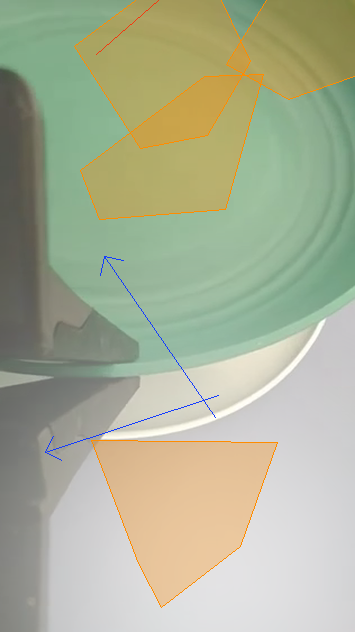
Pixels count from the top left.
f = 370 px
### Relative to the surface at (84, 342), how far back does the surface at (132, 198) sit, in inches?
3.1 inches

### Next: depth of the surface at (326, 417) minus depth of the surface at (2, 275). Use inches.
7.1 inches

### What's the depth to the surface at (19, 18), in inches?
6.6 inches

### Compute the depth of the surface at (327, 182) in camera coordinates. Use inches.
6.4 inches

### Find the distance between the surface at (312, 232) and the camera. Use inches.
5.8 inches

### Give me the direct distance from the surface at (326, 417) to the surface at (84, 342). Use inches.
7.3 inches

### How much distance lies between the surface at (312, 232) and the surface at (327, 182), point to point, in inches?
1.2 inches

